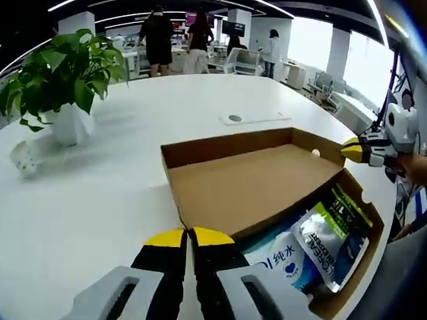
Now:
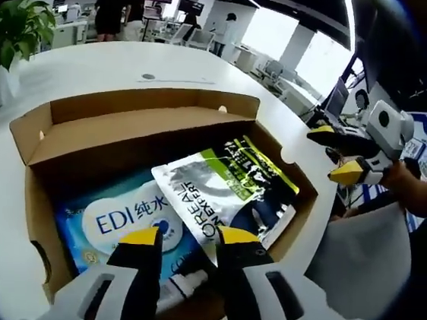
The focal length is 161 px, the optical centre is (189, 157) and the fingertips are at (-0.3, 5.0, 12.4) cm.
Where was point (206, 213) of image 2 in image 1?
[324, 254]
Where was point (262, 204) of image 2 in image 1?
[352, 241]
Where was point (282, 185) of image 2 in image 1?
[362, 222]
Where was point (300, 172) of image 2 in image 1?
[374, 209]
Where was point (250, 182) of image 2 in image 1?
[344, 225]
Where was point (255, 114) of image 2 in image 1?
[344, 162]
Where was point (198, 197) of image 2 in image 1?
[319, 243]
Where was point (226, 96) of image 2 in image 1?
[319, 140]
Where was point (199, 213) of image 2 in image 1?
[320, 254]
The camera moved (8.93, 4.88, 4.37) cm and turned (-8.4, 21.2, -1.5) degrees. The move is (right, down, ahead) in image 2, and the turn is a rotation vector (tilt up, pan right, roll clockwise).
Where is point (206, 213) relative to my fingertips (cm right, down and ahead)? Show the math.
In image 1: (324, 254)
Lens distortion: too large to triangulate
Depth ≈ 13.5 cm
Right of the camera ≈ 1.4 cm
Down from the camera ≈ 4.9 cm
Offset = (right, down, depth) - fingertips = (1.4, 4.9, 13.5) - (-0.3, 5.0, 12.4) = (1.7, -0.1, 1.1) cm
Between the fingers? maybe
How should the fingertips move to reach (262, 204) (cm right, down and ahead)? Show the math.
In image 1: (352, 241)
Lens distortion: too large to triangulate
Depth ≈ 15.7 cm
Right of the camera ≈ 7.9 cm
Down from the camera ≈ 5.1 cm
Offset = (right, down, depth) - fingertips = (7.9, 5.1, 15.7) - (-0.3, 5.0, 12.4) = (8.2, 0.1, 3.3) cm
Between the fingers? no
